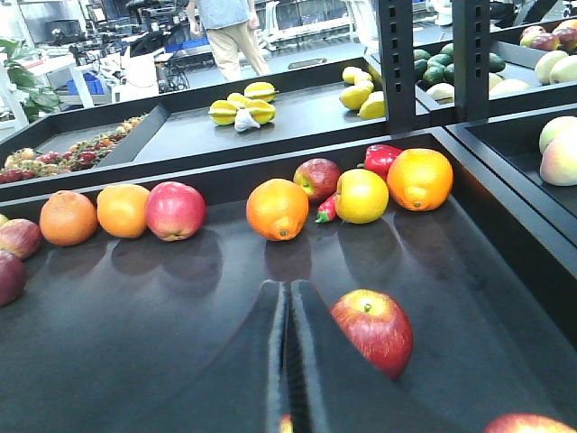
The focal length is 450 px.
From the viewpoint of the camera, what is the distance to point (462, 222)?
634mm

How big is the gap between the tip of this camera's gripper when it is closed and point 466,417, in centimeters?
32.4

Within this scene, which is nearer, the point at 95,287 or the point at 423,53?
the point at 95,287

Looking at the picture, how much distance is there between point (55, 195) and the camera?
2.544ft

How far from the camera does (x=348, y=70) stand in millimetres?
1467

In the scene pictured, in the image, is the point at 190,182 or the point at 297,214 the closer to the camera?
the point at 297,214

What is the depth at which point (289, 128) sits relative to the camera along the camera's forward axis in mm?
1189

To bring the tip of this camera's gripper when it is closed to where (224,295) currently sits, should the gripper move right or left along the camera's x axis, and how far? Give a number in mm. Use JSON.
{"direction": "left", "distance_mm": 80}

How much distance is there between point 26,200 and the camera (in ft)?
2.802

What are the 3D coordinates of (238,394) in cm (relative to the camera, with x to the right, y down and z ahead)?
(-0.7, 2.9, 6.7)

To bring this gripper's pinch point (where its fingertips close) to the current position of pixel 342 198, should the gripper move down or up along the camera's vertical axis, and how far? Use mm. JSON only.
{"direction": "up", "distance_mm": 37}

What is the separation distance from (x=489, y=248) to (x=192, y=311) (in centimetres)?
38.3

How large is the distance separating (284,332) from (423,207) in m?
0.592

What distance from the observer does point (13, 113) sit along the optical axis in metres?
1.495

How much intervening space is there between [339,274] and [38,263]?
523mm

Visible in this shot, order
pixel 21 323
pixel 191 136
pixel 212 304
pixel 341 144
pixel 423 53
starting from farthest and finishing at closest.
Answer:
pixel 423 53
pixel 191 136
pixel 341 144
pixel 21 323
pixel 212 304

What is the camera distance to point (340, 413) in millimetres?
62

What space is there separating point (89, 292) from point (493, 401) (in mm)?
536

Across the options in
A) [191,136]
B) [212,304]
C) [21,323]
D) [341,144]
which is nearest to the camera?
[212,304]

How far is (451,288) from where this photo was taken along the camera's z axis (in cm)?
51.4

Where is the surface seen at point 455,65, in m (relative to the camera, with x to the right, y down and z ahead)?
(0.303, -0.249, 0.802)

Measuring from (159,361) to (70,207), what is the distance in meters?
0.396

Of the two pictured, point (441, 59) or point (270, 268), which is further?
point (441, 59)

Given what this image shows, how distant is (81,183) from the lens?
0.937m

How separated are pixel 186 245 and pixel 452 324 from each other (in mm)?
428

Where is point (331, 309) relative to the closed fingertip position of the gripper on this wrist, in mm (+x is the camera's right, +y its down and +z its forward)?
(41, 67, 287)

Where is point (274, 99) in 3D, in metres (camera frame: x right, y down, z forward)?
(-0.040, -0.355, 1.514)
